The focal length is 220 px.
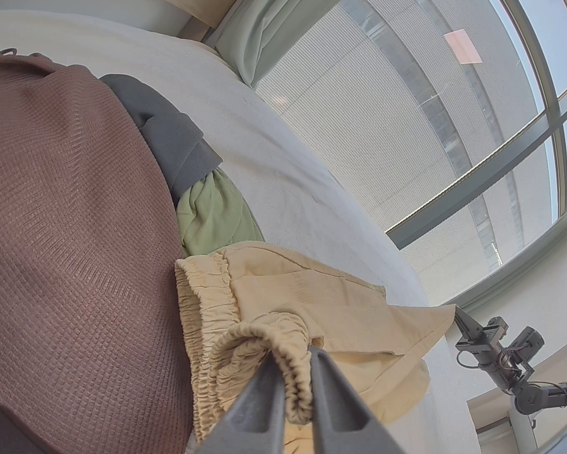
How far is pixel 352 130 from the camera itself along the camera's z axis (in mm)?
1086

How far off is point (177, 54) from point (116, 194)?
56.3cm

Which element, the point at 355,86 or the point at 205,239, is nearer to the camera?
the point at 205,239

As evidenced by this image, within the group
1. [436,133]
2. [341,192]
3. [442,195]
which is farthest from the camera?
[442,195]

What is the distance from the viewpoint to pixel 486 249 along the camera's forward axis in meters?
1.352

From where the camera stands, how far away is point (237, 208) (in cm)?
20.4

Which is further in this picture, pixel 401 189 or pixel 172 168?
pixel 401 189

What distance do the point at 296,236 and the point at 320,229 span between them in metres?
0.108

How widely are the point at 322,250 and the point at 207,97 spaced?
383mm

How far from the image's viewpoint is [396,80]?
3.023 feet

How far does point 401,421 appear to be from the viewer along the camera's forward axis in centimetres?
22.6

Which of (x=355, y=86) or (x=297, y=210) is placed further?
(x=355, y=86)

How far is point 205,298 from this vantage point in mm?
115

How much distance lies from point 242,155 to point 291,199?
119 mm

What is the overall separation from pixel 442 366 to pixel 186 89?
1111 millimetres

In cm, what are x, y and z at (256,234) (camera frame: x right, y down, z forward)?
(-2.7, 0.7, 21.5)

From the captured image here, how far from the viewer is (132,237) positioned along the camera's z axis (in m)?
0.109

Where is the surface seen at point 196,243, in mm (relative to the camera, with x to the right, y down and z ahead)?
(-65, 12, 157)

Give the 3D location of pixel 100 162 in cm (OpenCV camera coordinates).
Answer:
(-10.6, -3.8, 10.1)

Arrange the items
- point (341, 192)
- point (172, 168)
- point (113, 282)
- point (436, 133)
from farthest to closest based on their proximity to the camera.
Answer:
point (436, 133)
point (341, 192)
point (172, 168)
point (113, 282)

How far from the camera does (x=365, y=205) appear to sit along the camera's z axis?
4.350ft

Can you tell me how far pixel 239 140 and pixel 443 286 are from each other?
2027 millimetres

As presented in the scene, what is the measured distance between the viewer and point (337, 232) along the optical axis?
0.505m
